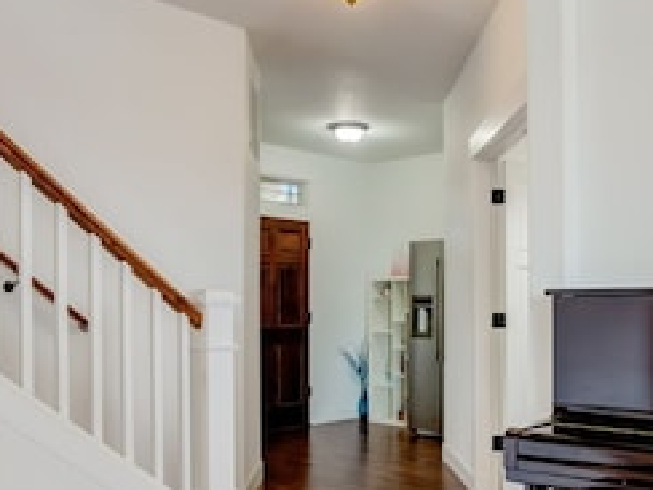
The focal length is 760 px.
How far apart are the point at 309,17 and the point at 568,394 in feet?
8.70

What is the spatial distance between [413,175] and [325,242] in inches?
43.7

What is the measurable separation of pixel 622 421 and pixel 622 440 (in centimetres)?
14

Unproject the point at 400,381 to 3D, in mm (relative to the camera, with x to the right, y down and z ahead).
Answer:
(754, 1369, 7435)

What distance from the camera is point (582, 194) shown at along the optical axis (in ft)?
8.85

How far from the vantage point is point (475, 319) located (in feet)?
15.5

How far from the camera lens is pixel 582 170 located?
2707mm

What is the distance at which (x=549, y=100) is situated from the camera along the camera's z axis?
9.02ft

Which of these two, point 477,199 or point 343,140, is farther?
point 343,140

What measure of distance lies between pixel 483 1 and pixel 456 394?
256 cm

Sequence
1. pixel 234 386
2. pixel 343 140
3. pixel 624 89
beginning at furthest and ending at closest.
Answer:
pixel 343 140 → pixel 234 386 → pixel 624 89

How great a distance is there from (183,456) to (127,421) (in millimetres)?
286

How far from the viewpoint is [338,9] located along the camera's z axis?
4.12m

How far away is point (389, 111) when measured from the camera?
605cm

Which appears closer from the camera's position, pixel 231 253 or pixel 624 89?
pixel 624 89

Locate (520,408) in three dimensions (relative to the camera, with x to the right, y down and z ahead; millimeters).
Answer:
(1229, 1029, 4614)

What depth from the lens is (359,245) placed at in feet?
26.1

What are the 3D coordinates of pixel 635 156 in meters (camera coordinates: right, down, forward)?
(1.07, -0.30, 2.57)

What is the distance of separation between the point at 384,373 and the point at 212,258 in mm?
3763

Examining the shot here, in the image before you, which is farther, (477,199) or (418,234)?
(418,234)

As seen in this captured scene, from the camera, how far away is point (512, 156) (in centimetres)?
482

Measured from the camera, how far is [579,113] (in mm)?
2734

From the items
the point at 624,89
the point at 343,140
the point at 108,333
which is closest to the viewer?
the point at 624,89
